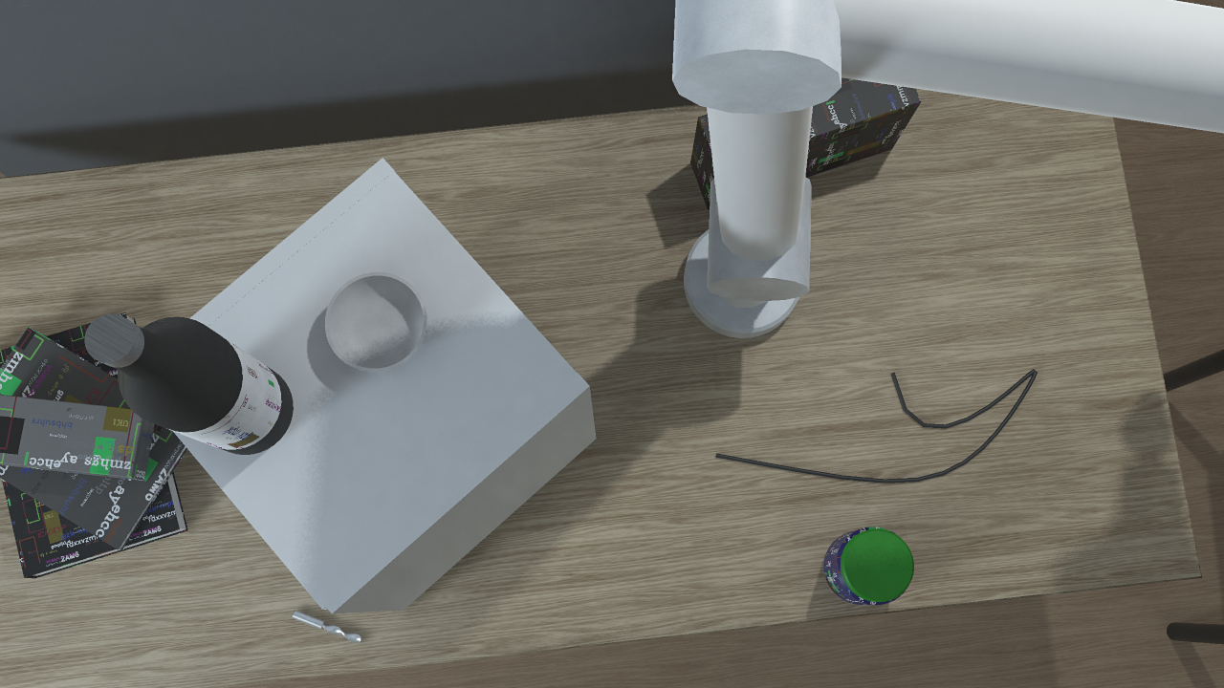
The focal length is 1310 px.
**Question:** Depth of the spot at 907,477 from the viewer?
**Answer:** 4.7 feet.

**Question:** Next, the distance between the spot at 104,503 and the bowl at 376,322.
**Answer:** 1.6 feet.

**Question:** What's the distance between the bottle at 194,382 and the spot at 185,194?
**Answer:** 2.3 feet.

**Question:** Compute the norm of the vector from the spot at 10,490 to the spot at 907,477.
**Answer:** 3.2 feet.

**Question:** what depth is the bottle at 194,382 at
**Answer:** 2.9 feet.

